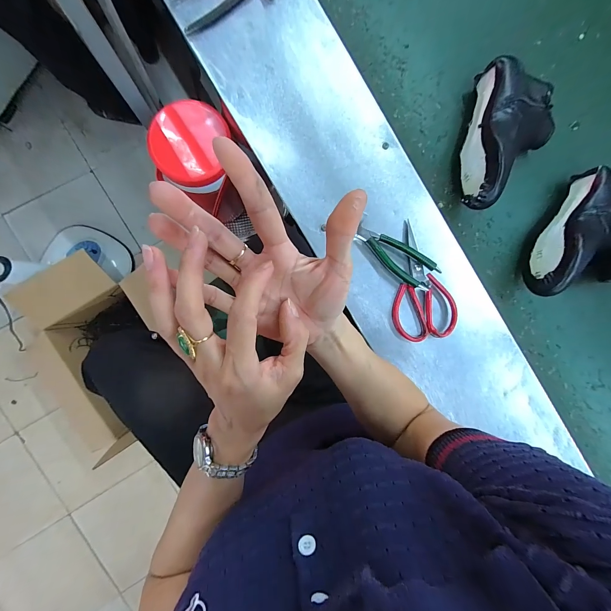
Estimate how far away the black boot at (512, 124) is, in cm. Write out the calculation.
Opposite edges: (512, 56), (480, 210)
Physical span ≈ 27.6 cm
Span in pixels = √((512 - 480)² + (210 - 56)²) = 157 px
Focal length ≈ 270 px
Distance = focal length × physical span / span in pixels = 270 × 27.6 / 157 = 47.5 cm
